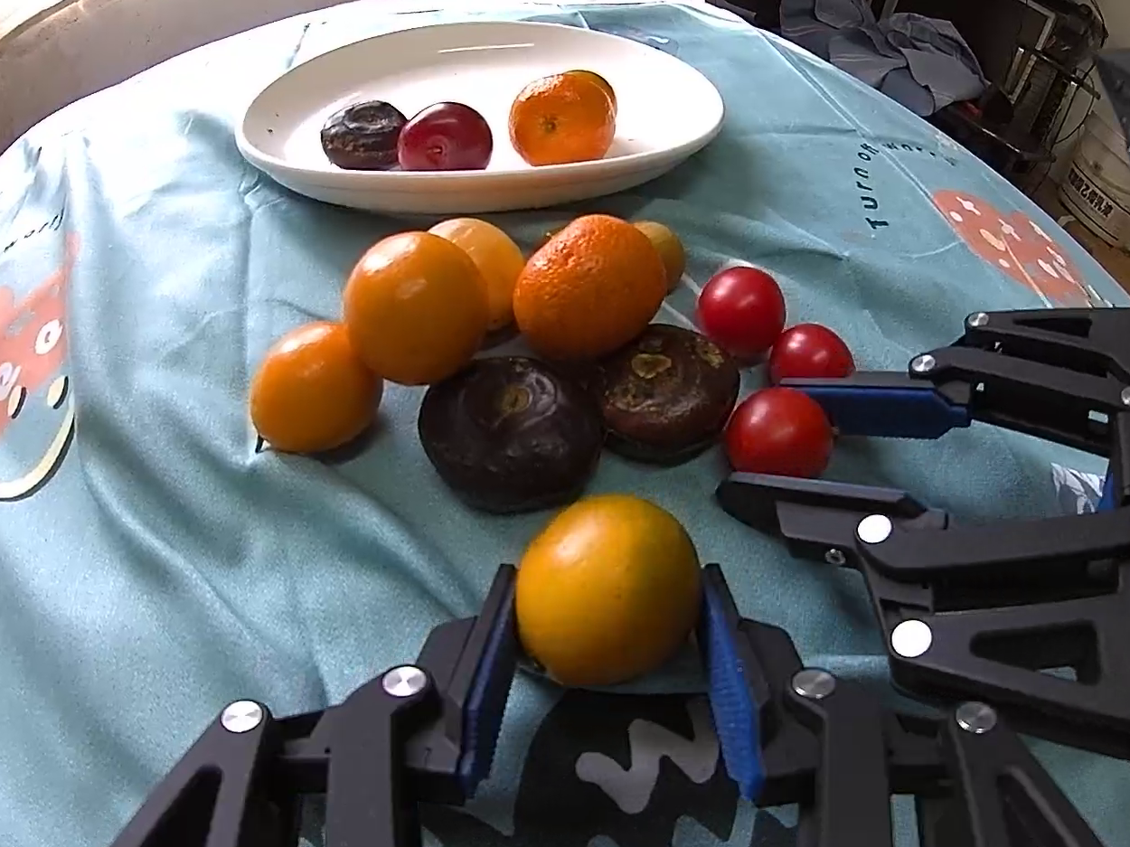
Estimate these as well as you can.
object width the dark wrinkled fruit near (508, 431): 4.4 cm
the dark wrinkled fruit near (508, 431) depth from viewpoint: 13.3 cm
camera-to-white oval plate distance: 27.6 cm
